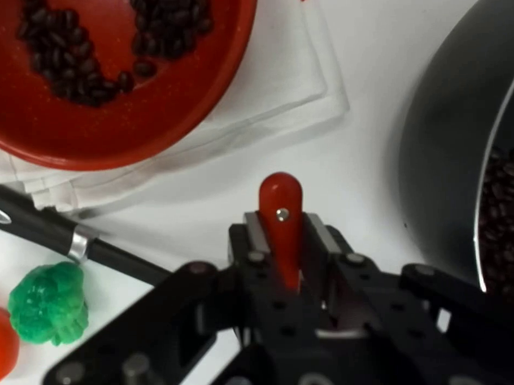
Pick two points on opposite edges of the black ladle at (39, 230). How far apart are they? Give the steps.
True size: about 2.3 cm
Endpoints: (34, 243), (49, 211)
Apparent size = sqrt((49 - 34)^2 + (243 - 211)^2) = 35 px
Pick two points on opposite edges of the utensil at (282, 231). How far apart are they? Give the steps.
True size: about 1.5 cm
Endpoints: (264, 231), (301, 232)
Apparent size = sqrt((301 - 264)^2 + (232 - 231)^2) = 37 px
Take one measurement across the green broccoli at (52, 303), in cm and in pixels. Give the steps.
True size: about 5.0 cm
Endpoints: (8, 309), (85, 300)
Apparent size = sqrt((85 - 8)^2 + (309 - 300)^2) = 78 px
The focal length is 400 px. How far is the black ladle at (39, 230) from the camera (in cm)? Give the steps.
Depth = focal length * true size / apparent size = 400 * 2.3 / 35 = 26.3 cm
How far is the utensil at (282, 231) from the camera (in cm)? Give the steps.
Depth = focal length * true size / apparent size = 400 * 1.5 / 37 = 16.2 cm
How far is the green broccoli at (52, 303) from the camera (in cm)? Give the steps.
Depth = focal length * true size / apparent size = 400 * 5.0 / 78 = 25.6 cm
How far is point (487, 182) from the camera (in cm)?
24.4
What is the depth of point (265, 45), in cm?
22.3
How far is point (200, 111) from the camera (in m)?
0.178
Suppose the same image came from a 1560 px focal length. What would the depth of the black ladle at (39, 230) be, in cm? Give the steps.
Depth = focal length * true size / apparent size = 1560 * 2.3 / 35 = 102.5 cm
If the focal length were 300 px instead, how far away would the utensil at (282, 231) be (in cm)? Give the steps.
Depth = focal length * true size / apparent size = 300 * 1.5 / 37 = 12.2 cm
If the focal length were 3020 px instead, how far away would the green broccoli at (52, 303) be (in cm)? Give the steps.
Depth = focal length * true size / apparent size = 3020 * 5.0 / 78 = 193.6 cm
